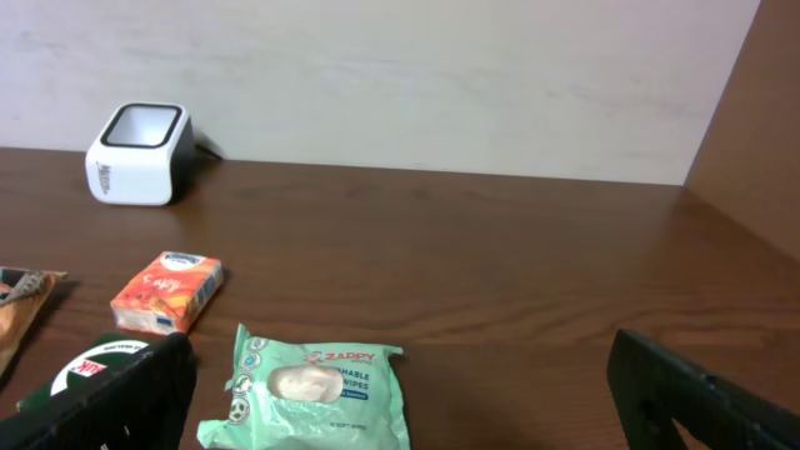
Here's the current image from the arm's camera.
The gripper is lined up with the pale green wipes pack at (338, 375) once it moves 4 centimetres to the left and 11 centimetres down.
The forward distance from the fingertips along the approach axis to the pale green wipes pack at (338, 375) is 11 centimetres.
